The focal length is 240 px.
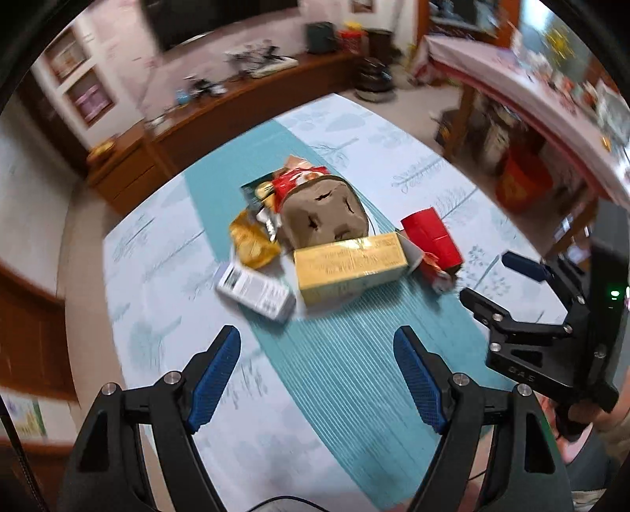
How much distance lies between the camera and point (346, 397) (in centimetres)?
23.5

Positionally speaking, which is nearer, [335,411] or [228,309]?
[335,411]

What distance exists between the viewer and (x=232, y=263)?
278 mm

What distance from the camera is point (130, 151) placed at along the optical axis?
96.0cm

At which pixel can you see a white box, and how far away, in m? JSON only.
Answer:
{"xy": [256, 291], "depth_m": 0.260}

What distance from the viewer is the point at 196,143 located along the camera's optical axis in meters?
1.294

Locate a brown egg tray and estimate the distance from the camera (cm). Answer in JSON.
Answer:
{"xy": [324, 210], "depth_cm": 25.2}

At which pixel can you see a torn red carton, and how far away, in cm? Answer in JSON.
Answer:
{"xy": [431, 242], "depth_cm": 24.8}

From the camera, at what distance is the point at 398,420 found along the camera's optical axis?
215 mm

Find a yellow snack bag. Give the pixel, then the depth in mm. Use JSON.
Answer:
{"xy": [252, 244], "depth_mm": 294}

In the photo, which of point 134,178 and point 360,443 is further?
point 134,178

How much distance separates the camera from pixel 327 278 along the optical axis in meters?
0.239

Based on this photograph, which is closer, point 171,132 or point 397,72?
point 171,132

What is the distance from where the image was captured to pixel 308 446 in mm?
215

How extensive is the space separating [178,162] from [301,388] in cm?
162.2

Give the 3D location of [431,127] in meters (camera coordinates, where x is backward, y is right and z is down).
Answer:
(-1.328, 0.810, -0.959)

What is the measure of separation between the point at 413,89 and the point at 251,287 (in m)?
2.261

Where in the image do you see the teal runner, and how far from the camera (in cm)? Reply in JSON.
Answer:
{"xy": [338, 354], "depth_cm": 25.5}

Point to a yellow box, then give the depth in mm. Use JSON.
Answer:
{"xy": [350, 266], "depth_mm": 240}

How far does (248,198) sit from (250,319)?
0.524 feet

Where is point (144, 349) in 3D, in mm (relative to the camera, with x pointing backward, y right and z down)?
(-279, -251, 123)

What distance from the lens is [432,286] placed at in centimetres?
25.6

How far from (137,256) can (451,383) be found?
461 millimetres
